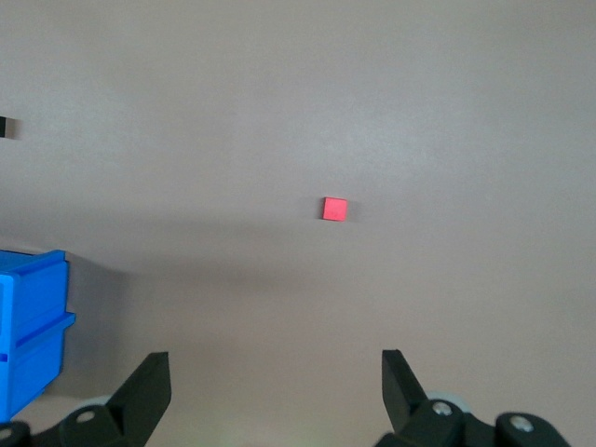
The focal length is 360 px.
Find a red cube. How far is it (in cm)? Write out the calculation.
Position in the image: (335, 209)
Opposite edges: (323, 208), (346, 210)
Size in pixels = √((346 - 323)² + (210 - 208)²) = 23 px
Physical size ≈ 3.9 cm
Depth = focal length × physical size / size in pixels = 360 × 3.9 / 23 = 61.0 cm
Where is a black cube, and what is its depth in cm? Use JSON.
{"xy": [3, 127], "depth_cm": 62.3}
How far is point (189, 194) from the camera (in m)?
0.634
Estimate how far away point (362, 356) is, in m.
0.663
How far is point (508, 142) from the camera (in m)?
0.604
